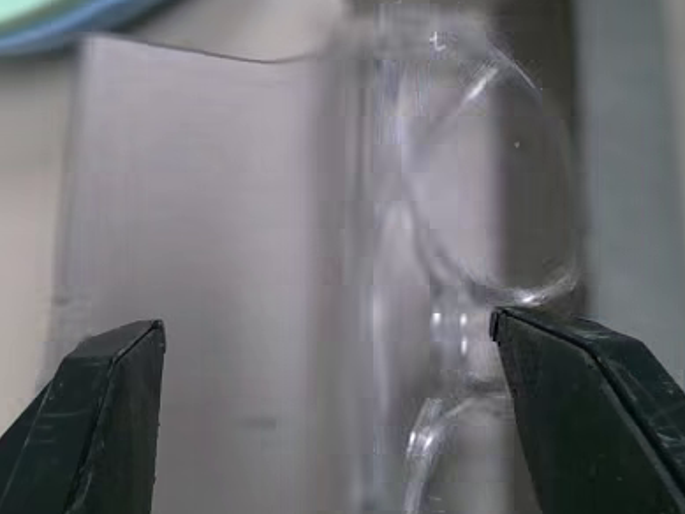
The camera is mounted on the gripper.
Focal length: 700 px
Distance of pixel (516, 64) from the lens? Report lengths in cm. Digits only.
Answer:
15.1
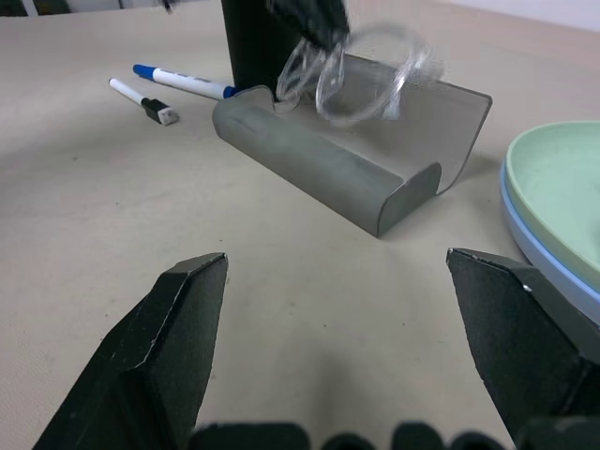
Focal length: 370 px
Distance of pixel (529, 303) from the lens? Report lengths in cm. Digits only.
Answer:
6.9
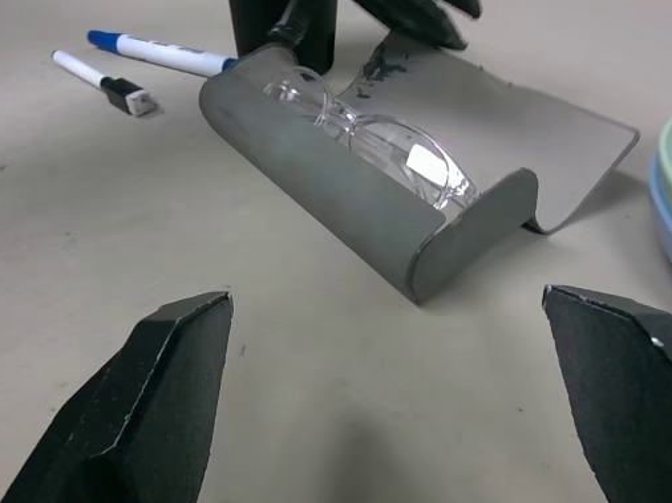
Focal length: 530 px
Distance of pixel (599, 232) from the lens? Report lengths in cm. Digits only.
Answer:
19.8
